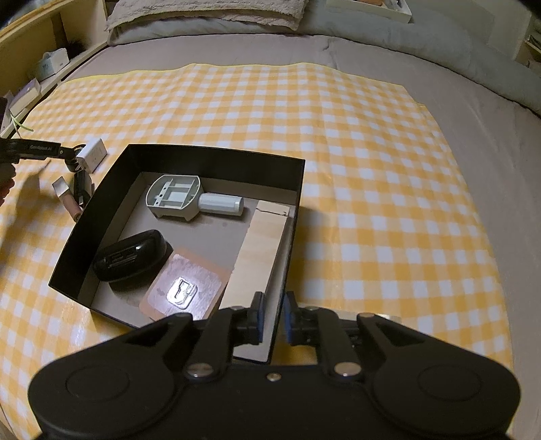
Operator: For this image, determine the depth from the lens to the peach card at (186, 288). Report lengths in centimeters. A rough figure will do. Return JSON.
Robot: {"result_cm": 21}
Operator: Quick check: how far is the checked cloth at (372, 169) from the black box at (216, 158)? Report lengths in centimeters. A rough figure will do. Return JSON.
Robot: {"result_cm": 21}
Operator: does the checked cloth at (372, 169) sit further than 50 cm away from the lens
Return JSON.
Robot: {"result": false}
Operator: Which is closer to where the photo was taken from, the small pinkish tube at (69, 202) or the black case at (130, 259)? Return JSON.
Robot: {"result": "black case"}
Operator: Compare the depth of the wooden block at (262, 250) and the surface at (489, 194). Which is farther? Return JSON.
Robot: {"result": "surface at (489, 194)"}
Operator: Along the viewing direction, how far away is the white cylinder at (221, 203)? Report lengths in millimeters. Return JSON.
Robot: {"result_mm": 251}
